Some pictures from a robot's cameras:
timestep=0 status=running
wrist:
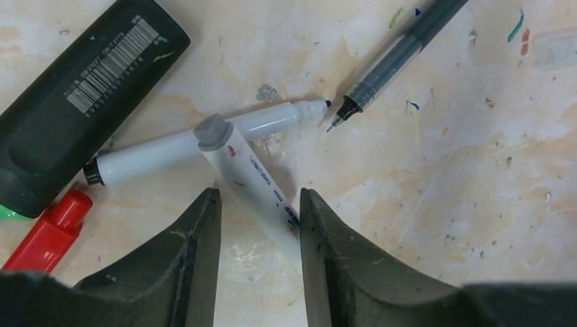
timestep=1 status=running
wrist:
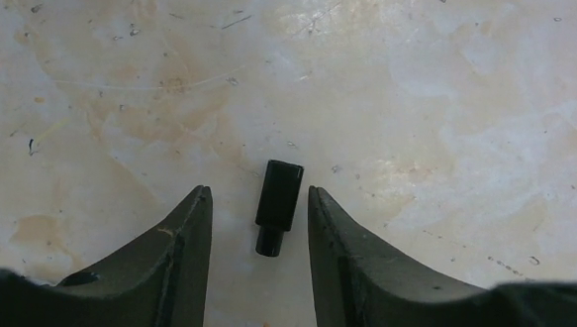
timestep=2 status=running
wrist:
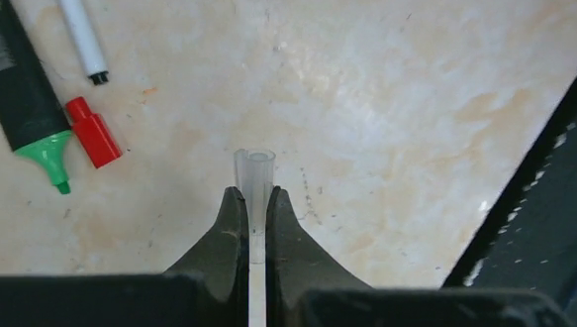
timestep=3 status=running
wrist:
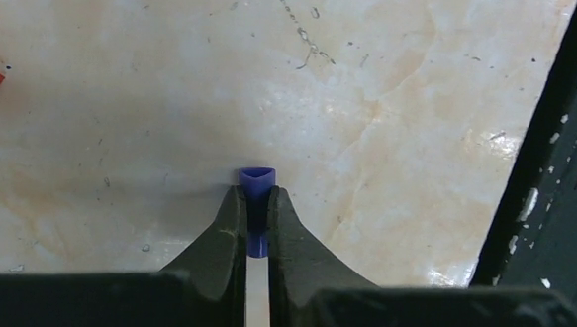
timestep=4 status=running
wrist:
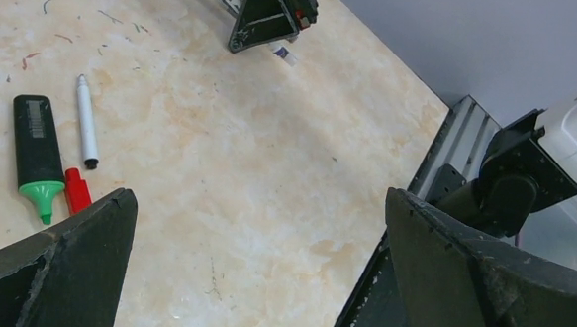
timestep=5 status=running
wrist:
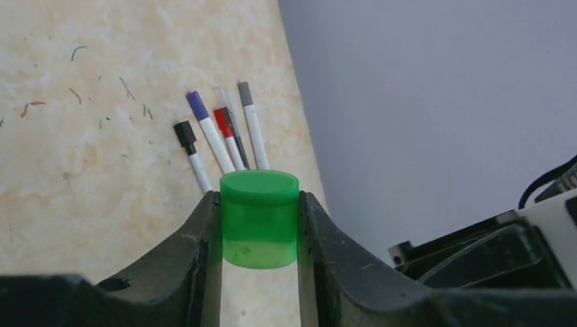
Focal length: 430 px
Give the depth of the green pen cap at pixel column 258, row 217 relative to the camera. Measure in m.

0.134 m

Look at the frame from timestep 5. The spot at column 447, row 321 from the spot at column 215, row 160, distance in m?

0.445 m

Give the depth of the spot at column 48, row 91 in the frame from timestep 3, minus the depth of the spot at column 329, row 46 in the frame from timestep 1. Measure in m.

-0.024 m

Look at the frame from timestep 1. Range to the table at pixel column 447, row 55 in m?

0.156 m

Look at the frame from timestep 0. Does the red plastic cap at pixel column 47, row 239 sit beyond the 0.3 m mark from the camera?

No

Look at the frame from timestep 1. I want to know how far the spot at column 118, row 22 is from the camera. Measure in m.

0.158 m

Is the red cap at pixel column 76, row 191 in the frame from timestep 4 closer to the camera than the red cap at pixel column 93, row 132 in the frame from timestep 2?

No

